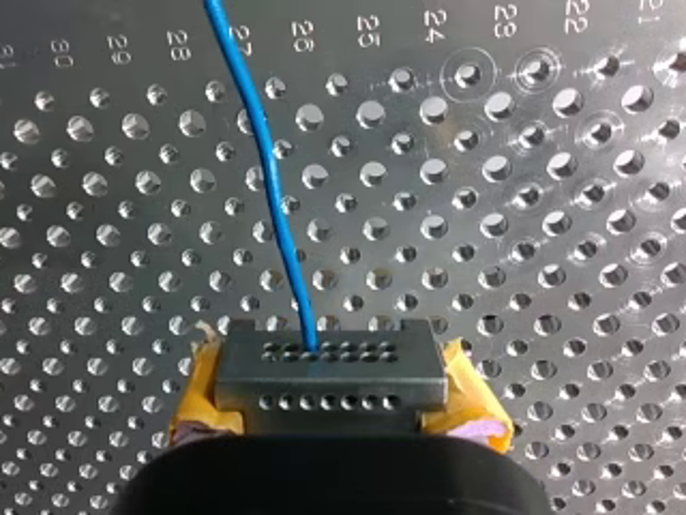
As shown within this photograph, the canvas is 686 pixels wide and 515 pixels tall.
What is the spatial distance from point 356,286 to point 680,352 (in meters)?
0.120

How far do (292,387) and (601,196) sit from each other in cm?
14.6

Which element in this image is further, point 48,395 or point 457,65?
point 48,395

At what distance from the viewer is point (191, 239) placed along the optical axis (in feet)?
0.775

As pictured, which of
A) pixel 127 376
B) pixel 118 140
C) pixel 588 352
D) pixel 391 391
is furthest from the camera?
pixel 127 376

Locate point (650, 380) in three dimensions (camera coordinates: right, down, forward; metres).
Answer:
(0.114, 0.046, 0.245)

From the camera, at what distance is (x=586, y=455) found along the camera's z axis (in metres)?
0.266

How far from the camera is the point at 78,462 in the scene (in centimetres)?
29.5

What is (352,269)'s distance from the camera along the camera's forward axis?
0.236 meters

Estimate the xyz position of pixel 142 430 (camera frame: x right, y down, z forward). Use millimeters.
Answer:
(-89, 77, 282)

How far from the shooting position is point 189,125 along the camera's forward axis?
21.7 cm

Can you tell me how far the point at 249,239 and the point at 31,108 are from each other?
0.086 meters

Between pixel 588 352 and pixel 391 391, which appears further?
pixel 588 352

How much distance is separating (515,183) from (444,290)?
0.046 metres

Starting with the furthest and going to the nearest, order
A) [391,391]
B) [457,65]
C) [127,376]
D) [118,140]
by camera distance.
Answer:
[127,376], [118,140], [457,65], [391,391]

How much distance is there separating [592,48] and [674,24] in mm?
22

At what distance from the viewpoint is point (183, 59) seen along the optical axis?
0.679ft

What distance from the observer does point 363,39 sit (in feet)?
0.655

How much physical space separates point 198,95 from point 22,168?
0.073 metres

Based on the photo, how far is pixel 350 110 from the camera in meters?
0.210

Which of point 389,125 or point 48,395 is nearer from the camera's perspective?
point 389,125

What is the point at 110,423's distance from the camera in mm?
282

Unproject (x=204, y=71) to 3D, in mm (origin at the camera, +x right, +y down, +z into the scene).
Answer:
(-45, -60, 208)
